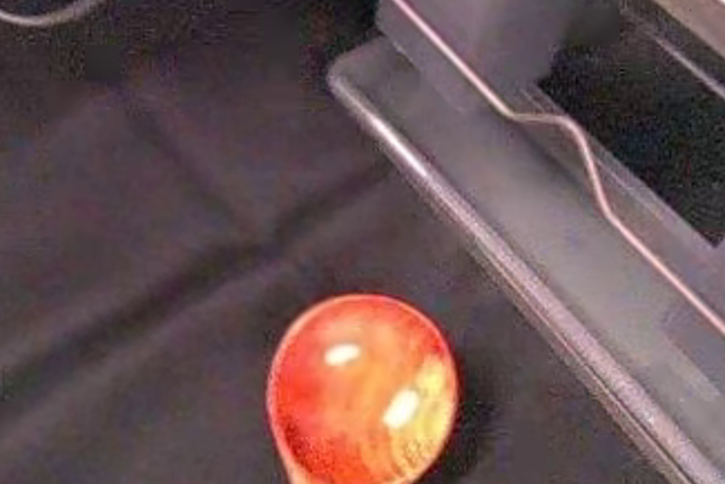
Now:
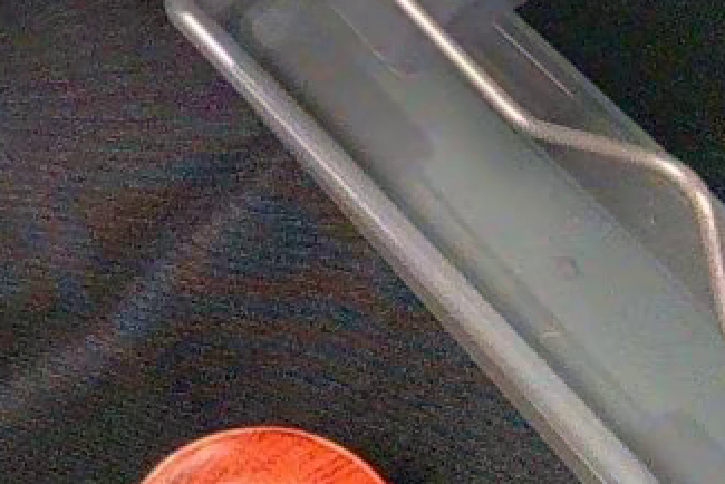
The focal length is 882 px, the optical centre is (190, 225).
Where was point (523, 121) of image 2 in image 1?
[512, 114]
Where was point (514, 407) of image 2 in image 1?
[533, 322]
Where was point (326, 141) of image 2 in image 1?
[422, 157]
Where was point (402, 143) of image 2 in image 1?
[471, 164]
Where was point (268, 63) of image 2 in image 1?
[391, 115]
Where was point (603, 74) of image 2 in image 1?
[612, 138]
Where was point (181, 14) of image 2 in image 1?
[339, 85]
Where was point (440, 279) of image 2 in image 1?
[486, 236]
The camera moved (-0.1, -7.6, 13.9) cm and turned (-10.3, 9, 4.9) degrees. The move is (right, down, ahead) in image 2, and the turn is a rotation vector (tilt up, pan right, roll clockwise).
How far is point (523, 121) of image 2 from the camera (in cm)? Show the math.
Match in image 1: (512, 114)
Lens distortion: small
Without the rotation = (512, 114) rotated by (10.3, -9, -4.9) degrees = (355, -66)
Parallax in y = -66 - 121 = -187 px
Pixels from centre = -66 - 225 = -291 px
Depth = (focal length * move down - pixels from centre * move ahead) / parallax = (882 * (-7.6) - (-291) * 13.9) / (-187) = (-6703.2 - (-4044.9)) / (-187) = -2658.3 / (-187) = 14.2 cm
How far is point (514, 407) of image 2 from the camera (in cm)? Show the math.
Match in image 1: (533, 322)
Lens distortion: small
Without the rotation = (533, 322) rotated by (10.3, -9, -4.9) degrees = (381, 140)
Parallax in y = 140 - 407 = -267 px
Pixels from centre = 140 - 225 = -85 px
Depth = (focal length * move down - pixels from centre * move ahead) / parallax = (882 * (-7.6) - (-85) * 13.9) / (-267) = (-6703.2 - (-1181.5)) / (-267) = -5521.7 / (-267) = 20.7 cm
